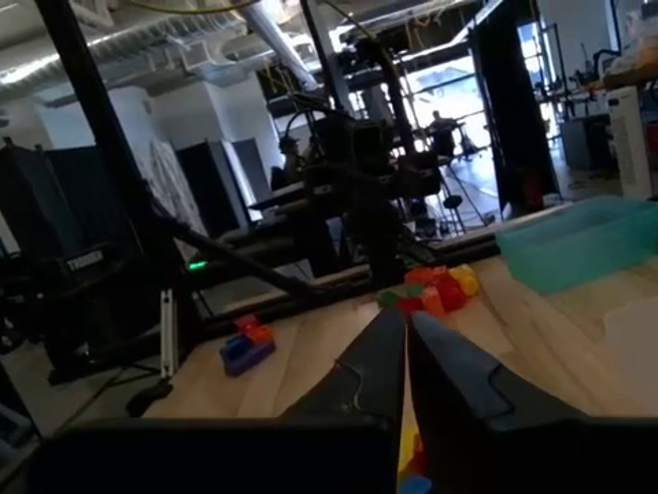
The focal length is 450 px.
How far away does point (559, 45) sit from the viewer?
370.1 cm

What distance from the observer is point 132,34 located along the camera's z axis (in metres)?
4.315

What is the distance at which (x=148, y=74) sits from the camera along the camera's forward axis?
504.4 centimetres

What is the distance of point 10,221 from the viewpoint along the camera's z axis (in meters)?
3.142

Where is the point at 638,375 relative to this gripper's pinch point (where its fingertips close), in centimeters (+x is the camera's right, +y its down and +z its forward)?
(24.0, 8.9, 24.3)

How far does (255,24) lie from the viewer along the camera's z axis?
424.7 cm

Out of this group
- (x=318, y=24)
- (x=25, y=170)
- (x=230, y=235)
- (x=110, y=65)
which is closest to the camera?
(x=318, y=24)

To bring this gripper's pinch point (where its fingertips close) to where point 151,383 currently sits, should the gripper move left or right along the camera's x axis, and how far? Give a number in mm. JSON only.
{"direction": "left", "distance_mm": 292}

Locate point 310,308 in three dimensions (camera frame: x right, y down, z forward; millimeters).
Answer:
(-30, 106, 781)

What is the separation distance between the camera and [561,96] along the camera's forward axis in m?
3.806

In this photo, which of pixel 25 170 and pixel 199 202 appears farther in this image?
pixel 199 202

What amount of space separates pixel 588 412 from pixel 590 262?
258 mm

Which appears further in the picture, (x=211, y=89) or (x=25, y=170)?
(x=211, y=89)

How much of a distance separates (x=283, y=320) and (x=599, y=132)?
163.88 inches

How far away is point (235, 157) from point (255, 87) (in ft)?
2.761

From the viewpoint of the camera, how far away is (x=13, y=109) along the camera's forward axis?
4.396 metres

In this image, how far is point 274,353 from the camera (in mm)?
654

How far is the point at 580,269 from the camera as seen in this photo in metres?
0.532

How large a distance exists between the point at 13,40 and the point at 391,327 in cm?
501.5

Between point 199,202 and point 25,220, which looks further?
point 199,202

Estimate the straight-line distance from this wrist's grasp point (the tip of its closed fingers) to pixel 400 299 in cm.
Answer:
55.7

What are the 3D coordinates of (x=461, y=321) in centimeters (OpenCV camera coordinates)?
(16.8, 9.5, 55.2)

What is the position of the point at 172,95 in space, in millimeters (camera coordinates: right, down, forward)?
(-1751, -1701, 5160)

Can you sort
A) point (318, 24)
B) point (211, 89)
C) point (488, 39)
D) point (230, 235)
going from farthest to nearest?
point (211, 89), point (488, 39), point (230, 235), point (318, 24)

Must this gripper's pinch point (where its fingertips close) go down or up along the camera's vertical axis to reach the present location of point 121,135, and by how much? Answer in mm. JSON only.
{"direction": "up", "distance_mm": 199}

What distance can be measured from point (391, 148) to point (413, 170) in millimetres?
54

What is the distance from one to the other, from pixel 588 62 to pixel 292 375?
4219 mm
